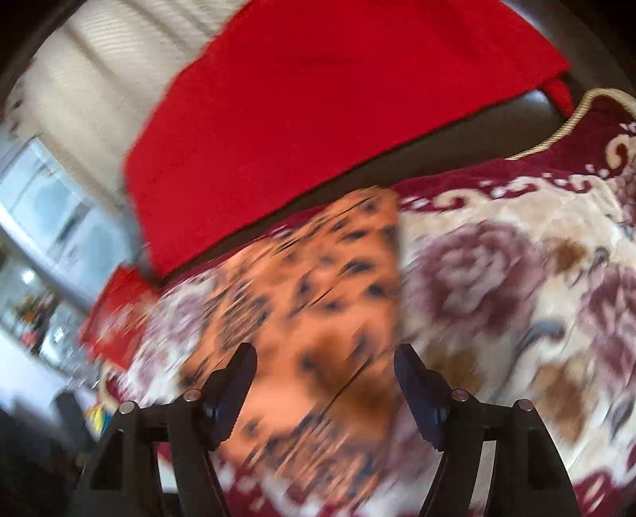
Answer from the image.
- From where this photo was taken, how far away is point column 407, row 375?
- 9.4 cm
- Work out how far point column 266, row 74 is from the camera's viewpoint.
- 34.3 cm
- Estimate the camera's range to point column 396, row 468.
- 13.3 cm
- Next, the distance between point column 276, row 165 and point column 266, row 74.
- 20.2 cm
